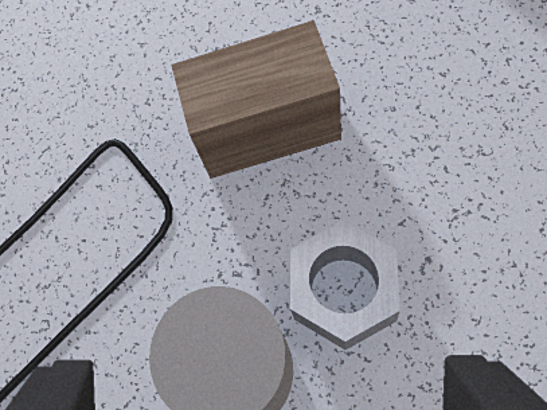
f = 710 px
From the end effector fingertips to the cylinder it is 10.0 cm.
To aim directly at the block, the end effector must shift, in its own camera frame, up.
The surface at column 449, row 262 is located 15.8 cm from the end effector's fingertips.
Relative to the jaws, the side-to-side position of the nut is 4.1 cm to the right.
